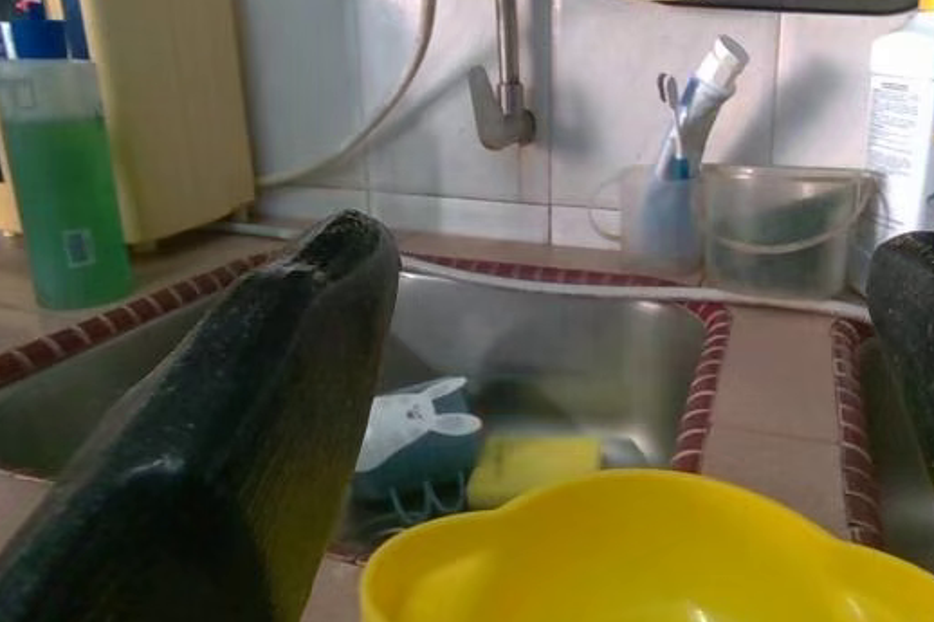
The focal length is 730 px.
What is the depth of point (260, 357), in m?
0.063
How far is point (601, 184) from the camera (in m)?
0.638
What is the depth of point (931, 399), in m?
0.086
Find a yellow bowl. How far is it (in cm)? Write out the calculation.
Position in the image: (505, 563)
Edges: (370, 562), (902, 562)
Size in the image = 902 - 370 = 532 px
Actual size: about 13.5 cm
Distance from the camera = focal length * actual size / size in the image = 730 * 13.5 / 532 = 18.5 cm
